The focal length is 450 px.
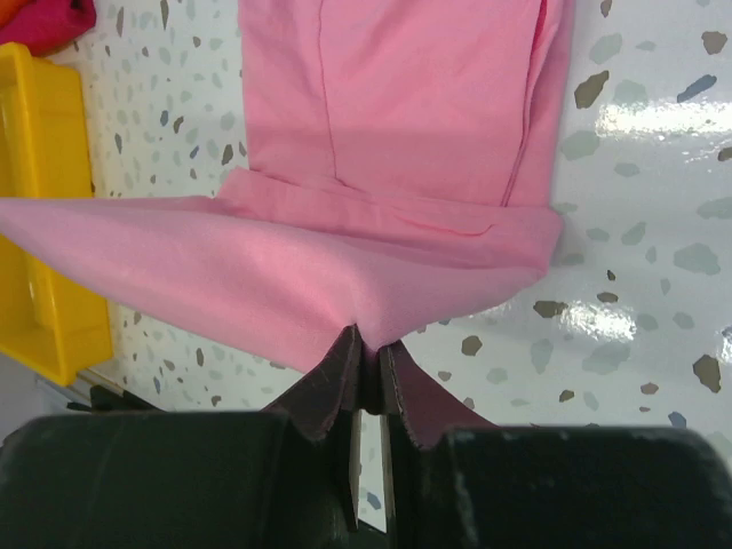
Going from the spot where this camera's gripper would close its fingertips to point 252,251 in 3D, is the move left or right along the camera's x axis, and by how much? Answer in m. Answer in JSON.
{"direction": "left", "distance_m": 0.047}

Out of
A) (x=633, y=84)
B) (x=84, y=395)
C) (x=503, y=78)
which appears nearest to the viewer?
(x=633, y=84)

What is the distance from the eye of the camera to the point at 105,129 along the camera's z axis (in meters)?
0.49

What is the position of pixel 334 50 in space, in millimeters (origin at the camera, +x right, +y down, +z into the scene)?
(-28, -160, 310)

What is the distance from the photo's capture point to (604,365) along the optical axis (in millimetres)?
252

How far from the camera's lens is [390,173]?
30.1 cm

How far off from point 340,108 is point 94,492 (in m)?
0.32

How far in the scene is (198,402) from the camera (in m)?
0.48

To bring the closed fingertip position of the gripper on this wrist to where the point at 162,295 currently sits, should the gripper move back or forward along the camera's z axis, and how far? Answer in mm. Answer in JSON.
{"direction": "forward", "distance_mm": 36}

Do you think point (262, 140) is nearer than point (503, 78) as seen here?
No

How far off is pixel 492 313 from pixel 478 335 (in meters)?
0.02

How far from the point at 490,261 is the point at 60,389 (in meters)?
0.72

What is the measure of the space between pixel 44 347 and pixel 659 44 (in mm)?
738

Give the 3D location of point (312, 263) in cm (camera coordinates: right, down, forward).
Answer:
(-2.2, -0.6, 16.2)

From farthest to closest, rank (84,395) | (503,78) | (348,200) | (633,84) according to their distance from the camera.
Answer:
(84,395)
(348,200)
(503,78)
(633,84)

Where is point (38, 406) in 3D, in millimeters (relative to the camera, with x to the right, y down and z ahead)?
(-554, 205, 730)

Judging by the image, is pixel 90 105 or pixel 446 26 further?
pixel 90 105

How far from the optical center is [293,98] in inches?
12.88

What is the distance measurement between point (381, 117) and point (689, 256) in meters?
0.20

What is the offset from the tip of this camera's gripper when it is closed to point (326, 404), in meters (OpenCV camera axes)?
(-0.007, 0.004, -0.068)

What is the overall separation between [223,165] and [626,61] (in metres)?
0.31

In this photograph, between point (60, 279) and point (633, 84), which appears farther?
point (60, 279)

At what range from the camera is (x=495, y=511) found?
0.03 metres

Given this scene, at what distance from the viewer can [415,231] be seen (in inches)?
11.32

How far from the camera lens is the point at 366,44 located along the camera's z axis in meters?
0.30

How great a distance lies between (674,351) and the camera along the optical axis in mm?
232

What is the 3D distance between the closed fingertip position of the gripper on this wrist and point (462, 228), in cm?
14.1
